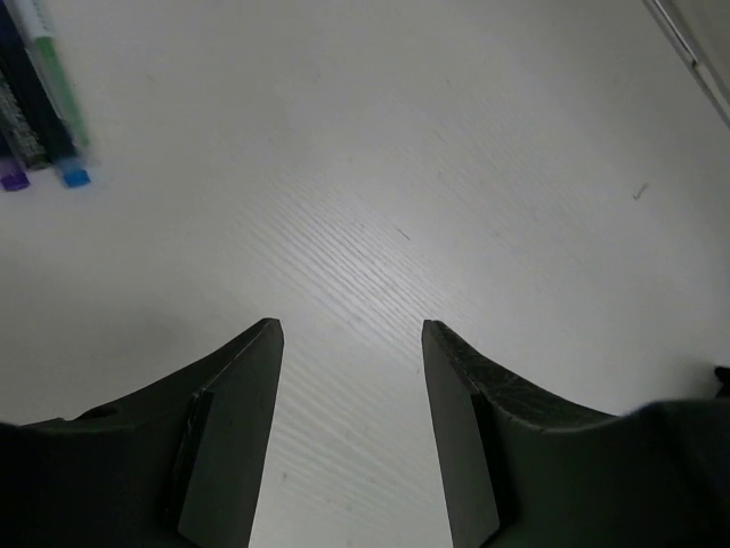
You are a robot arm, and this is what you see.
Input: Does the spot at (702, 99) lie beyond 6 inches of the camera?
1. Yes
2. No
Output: 1
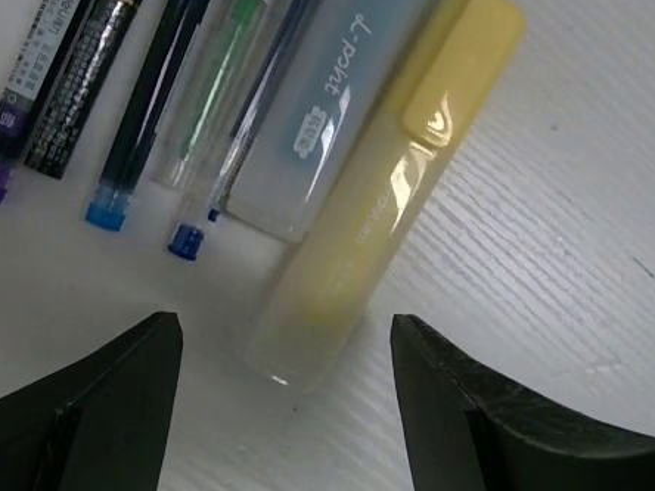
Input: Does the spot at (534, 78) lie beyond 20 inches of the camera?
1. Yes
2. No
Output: 2
